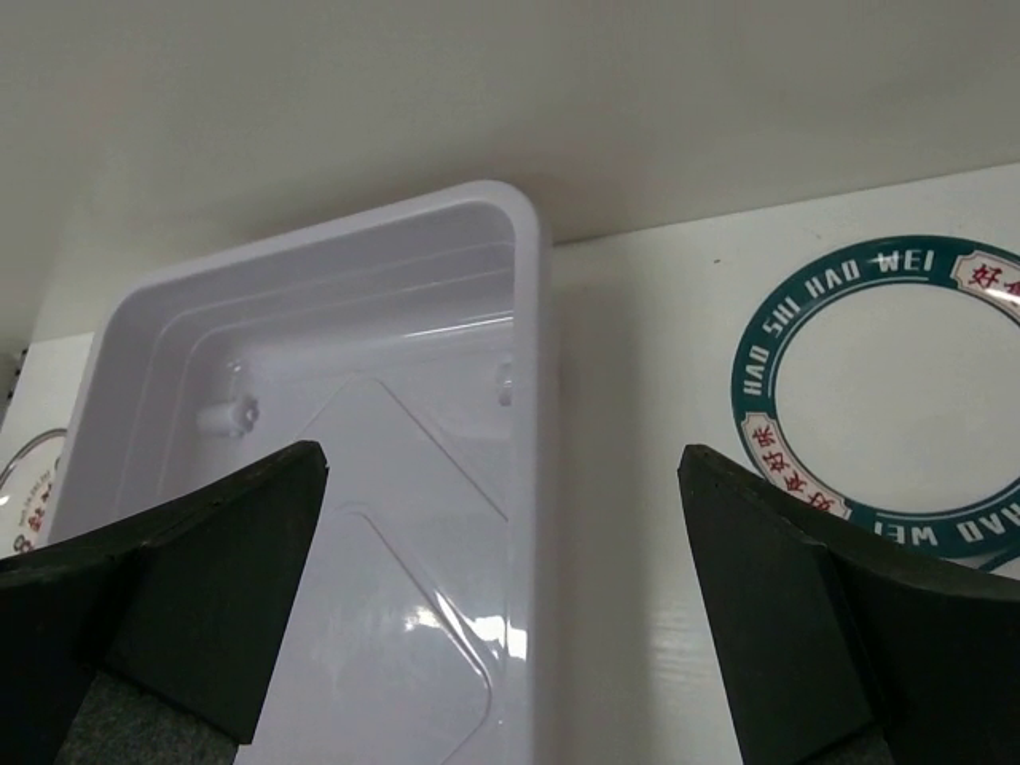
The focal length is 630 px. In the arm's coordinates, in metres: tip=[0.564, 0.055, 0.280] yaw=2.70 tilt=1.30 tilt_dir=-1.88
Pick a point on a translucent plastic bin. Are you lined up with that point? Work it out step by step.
Translucent plastic bin: pixel (380, 335)
Spot straight below the gripper: (696, 566)
Gap right in the image ≈ -0.232 m
Gap up in the image ≈ 0.188 m
Image right, in the arm's axes = (cos(yaw), sin(yaw)) = (cos(2.70), sin(2.70)) = (-0.904, 0.427)
Image up, in the arm's axes = (-sin(yaw), cos(yaw)) = (-0.427, -0.904)
Move = gap right · image right + gap up · image up = -0.232 · (-0.904, 0.427) + 0.188 · (-0.427, -0.904) = (0.129, -0.269) m
Goal = tip + move = (0.564, 0.055) + (0.129, -0.269) = (0.693, -0.214) m
Distance to move = √(0.129² + (-0.269)²) = 0.298 m
Lined up (within 0.02 m)? 0.298 ≥ 0.02, so no
